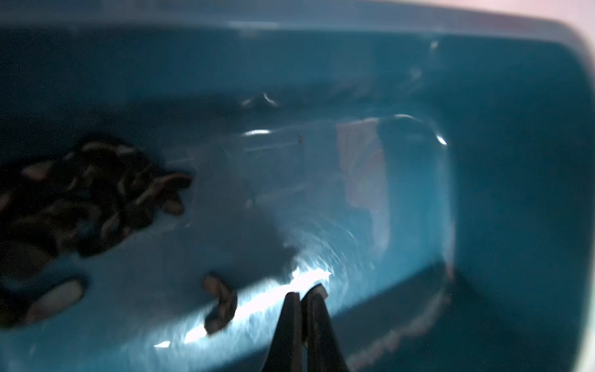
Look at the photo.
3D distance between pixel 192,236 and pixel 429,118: 14.3cm
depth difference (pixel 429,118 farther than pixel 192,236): 3.3cm
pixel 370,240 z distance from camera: 13.2cm
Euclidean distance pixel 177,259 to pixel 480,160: 16.7cm
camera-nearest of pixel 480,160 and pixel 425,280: pixel 480,160
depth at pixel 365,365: 13.6cm
